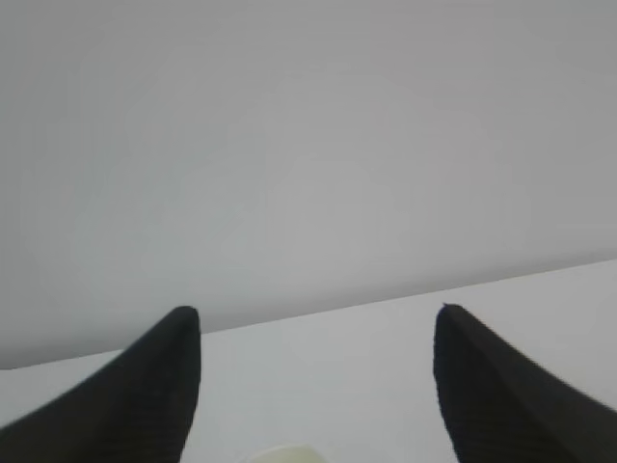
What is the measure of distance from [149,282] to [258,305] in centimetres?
11.7

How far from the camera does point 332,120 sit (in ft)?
1.396

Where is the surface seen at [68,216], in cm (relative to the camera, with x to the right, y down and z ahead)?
(-21.1, 0.1, 42.1)

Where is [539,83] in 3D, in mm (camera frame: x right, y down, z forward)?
(216, -124, 449)

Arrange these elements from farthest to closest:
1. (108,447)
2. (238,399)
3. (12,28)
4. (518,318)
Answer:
1. (518,318)
2. (238,399)
3. (12,28)
4. (108,447)

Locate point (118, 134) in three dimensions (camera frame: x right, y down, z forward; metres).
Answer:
(-0.157, -0.067, 0.392)

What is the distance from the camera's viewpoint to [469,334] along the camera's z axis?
0.097 m

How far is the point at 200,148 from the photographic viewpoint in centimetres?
41.3

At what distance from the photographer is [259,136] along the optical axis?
0.419 metres

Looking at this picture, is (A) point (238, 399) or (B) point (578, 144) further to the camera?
(B) point (578, 144)

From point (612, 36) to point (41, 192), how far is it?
0.526 m

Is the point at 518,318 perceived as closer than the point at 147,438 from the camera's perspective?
No

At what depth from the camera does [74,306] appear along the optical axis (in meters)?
0.471

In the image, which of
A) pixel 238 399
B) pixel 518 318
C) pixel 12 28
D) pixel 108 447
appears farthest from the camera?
pixel 518 318

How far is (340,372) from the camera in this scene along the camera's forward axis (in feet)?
1.366

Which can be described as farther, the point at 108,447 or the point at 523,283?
the point at 523,283

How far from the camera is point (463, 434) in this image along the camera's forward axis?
0.095 metres

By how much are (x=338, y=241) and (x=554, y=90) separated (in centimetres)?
25.4

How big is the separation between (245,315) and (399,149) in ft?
0.798

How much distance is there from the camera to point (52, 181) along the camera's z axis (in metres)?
0.402

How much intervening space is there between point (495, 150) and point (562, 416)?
0.446 m

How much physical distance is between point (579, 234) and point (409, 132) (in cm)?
27.3

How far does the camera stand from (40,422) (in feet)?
0.228
